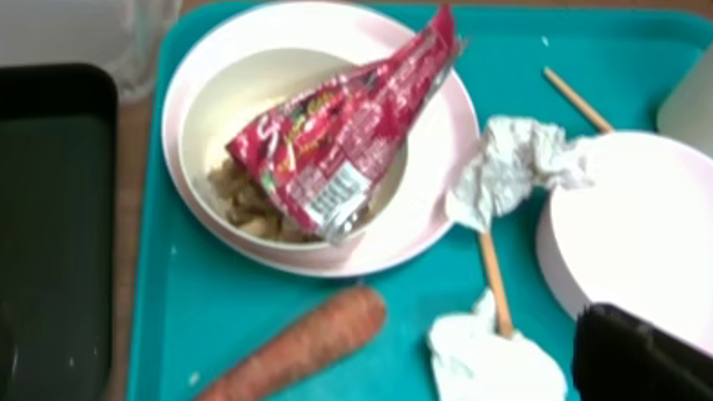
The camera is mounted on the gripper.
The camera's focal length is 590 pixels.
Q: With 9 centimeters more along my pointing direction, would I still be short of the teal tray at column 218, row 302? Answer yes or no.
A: Yes
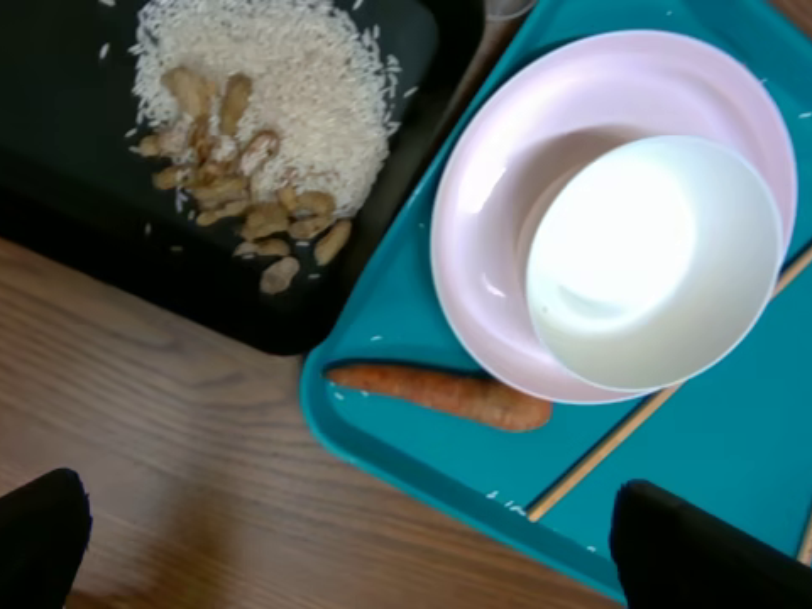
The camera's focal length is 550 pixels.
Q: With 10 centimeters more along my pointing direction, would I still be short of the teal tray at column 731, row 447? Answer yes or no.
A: Yes
